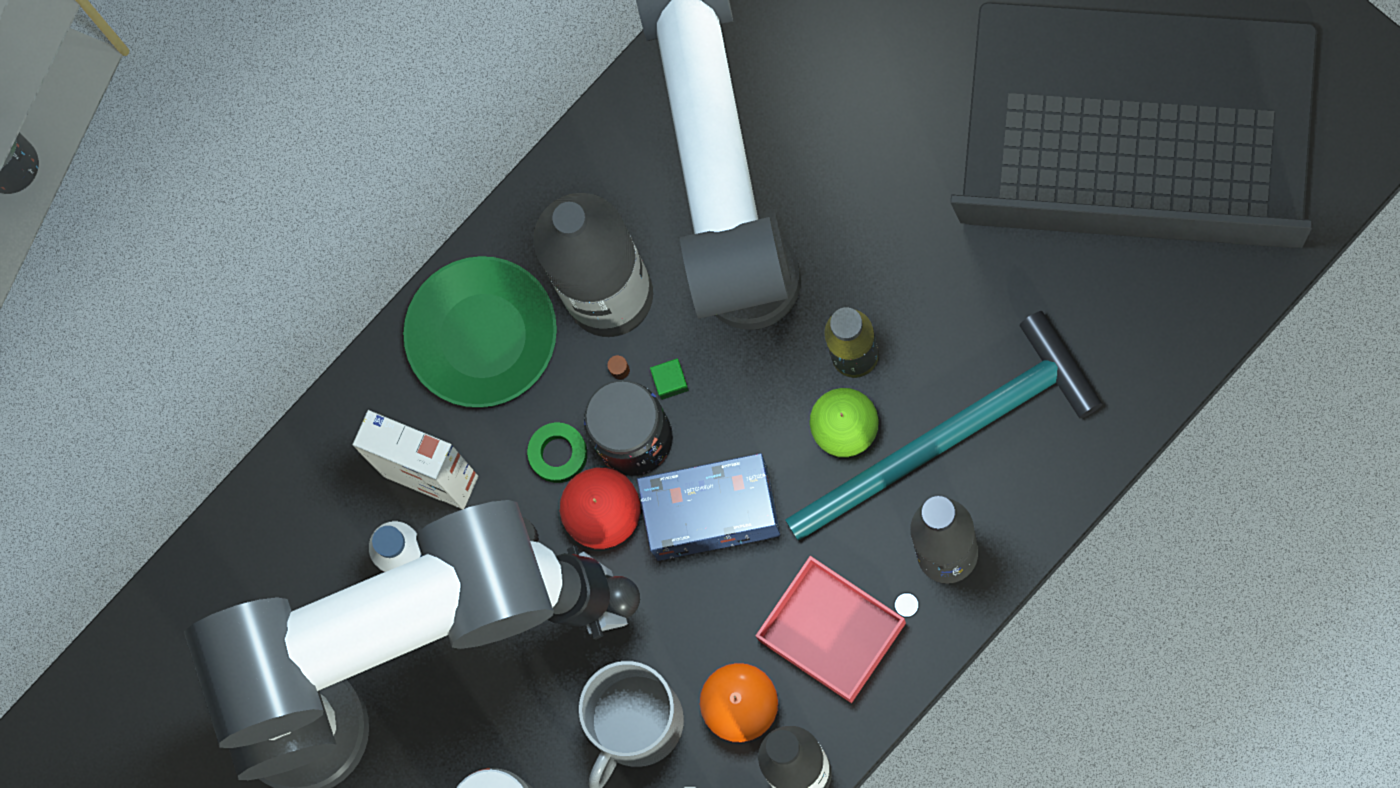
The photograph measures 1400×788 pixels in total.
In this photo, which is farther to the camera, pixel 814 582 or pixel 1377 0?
pixel 1377 0

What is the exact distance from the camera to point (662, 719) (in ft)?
12.33

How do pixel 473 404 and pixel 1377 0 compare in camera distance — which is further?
pixel 1377 0

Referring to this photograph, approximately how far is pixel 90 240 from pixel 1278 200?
5.331 feet

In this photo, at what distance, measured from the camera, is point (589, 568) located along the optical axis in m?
3.61

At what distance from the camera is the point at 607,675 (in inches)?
146.26

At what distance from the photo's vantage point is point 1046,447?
3.78m

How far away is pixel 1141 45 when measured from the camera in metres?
3.84

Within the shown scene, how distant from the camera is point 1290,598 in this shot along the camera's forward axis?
14.794ft

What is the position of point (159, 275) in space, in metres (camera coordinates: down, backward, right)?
(-0.145, -4.726, -0.663)

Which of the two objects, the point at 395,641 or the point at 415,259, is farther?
the point at 415,259

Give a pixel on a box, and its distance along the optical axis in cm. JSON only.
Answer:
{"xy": [415, 459], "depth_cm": 366.6}

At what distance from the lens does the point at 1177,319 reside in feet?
12.45

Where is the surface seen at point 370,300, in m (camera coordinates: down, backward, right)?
(-0.114, -4.693, -0.401)

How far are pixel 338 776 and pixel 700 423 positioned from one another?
49.6 cm

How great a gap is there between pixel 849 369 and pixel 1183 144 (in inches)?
15.83

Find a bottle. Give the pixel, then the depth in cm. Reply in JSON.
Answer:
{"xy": [593, 264], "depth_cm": 360.3}

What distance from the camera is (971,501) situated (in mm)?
3777

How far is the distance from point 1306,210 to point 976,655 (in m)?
0.55
